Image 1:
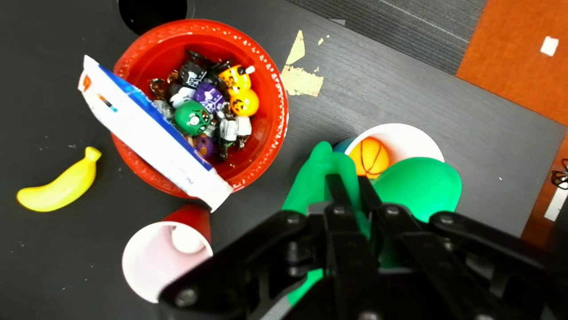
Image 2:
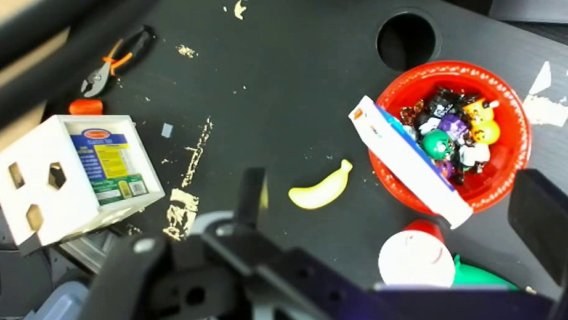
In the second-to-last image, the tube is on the left.
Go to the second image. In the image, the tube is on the right.
